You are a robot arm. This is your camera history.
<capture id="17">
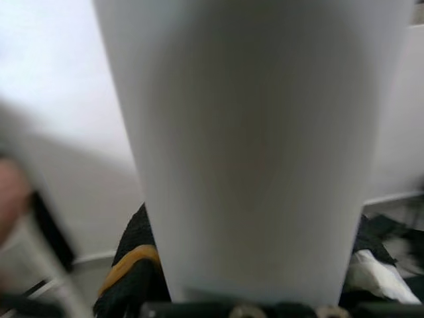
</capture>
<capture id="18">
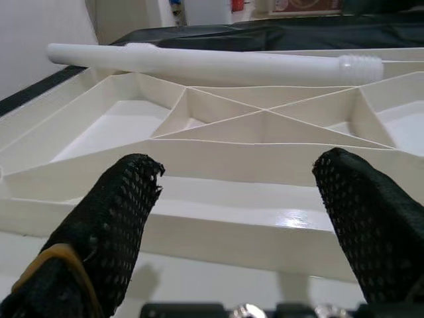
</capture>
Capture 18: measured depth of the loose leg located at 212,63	300 mm
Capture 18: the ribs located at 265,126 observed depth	227 mm
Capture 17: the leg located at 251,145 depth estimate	56 mm
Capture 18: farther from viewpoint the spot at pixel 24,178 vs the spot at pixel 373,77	The spot at pixel 373,77
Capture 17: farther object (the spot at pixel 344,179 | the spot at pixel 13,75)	The spot at pixel 13,75
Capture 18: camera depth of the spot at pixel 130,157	90 mm
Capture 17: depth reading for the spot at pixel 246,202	62 mm
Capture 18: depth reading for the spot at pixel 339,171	85 mm
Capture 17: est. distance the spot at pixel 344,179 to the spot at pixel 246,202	24 mm
